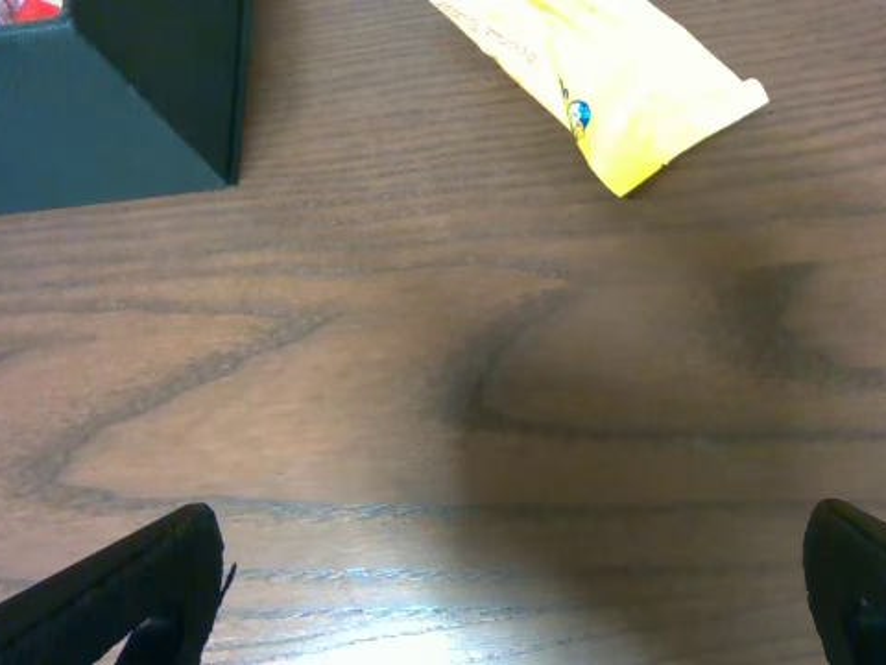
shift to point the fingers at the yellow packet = Right 31 millimetres, up 71 millimetres
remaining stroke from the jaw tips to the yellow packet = 138 millimetres
